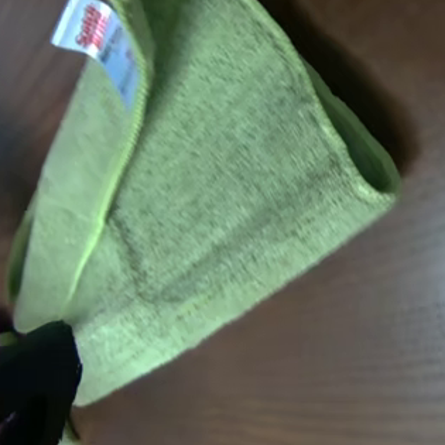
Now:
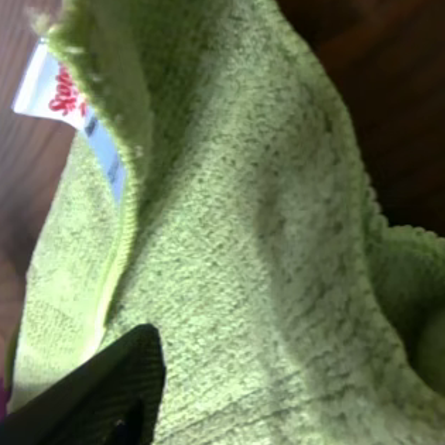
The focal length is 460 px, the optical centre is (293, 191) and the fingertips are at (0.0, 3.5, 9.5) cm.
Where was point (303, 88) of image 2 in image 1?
[255, 24]
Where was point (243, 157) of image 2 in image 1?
[215, 74]
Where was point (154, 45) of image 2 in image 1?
out of view
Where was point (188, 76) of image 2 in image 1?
[171, 20]
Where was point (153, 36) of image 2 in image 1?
out of view
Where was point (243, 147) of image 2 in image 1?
[214, 67]
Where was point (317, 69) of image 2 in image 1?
[263, 12]
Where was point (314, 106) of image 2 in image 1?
[264, 35]
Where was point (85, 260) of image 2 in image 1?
[97, 157]
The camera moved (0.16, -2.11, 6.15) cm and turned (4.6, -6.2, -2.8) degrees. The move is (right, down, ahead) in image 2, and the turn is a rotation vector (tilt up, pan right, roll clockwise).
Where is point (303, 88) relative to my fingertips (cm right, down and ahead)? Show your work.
In image 1: (255, 24)
Lens distortion: small
Corrected for the turn = (255, 24) rotated by (-4.6, 6.2, 2.8) degrees = (312, 65)
Shift in y = 65 - 88 = -23 px
Pixels from centre = 65 - 191 = -126 px
Depth = (focal length * move down - pixels from centre * move ahead) / shift = (460 * (-2.11) - (-126) * 6.15) / (-23) = (-970.6 - (-774.9)) / (-23) = -195.7 / (-23) = 8.5 cm
Right of the camera = (x - centre x) * depth / focal length = (303 - 293) * 8.5 / 460 = 0.2 cm
Down from the camera = (y - centre y) * depth / focal length = (88 - 191) * 8.5 / 460 = -1.9 cm
Offset = (right, down, depth) - fingertips = (0.2, -1.9, 8.5) - (0.0, 3.5, 9.5) = (0.2, -5.4, -1.0) cm
Between the fingers? no
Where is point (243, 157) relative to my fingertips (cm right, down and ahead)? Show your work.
In image 1: (215, 74)
Lens distortion: small
Corrected for the turn = (215, 74) rotated by (-4.6, 6.2, 2.8) degrees = (271, 111)
Shift in y = 111 - 157 = -46 px
Pixels from centre = 111 - 191 = -80 px
Depth = (focal length * move down - pixels from centre * move ahead) / shift = (460 * (-2.11) - (-80) * 6.15) / (-46) = (-970.6 - (-492)) / (-46) = -478.6 / (-46) = 10.4 cm
Right of the camera = (x - centre x) * depth / focal length = (243 - 293) * 10.4 / 460 = -1.1 cm
Down from the camera = (y - centre y) * depth / focal length = (157 - 191) * 10.4 / 460 = -0.8 cm
Offset = (right, down, depth) - fingertips = (-1.1, -0.8, 10.4) - (0.0, 3.5, 9.5) = (-1.1, -4.3, 0.9) cm
Between the fingers? no
